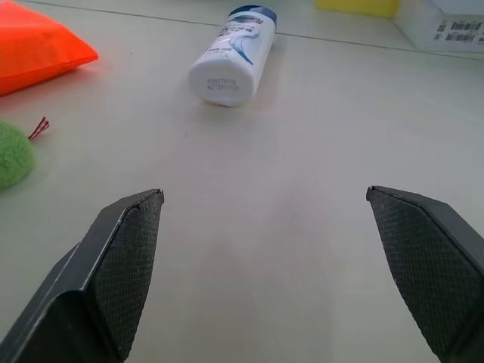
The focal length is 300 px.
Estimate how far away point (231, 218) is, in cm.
14.0
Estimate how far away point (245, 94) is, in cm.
20.7
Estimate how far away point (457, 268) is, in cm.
6.1
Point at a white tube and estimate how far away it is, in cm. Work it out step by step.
Location: (231, 54)
Edge pixels: (210, 45), (265, 64)
Apparent size = sqrt((265 - 210)^2 + (64 - 45)^2) = 58 px
True size: about 4.2 cm
Distance from the camera = focal length * true size / apparent size = 300 * 4.2 / 58 = 21.7 cm
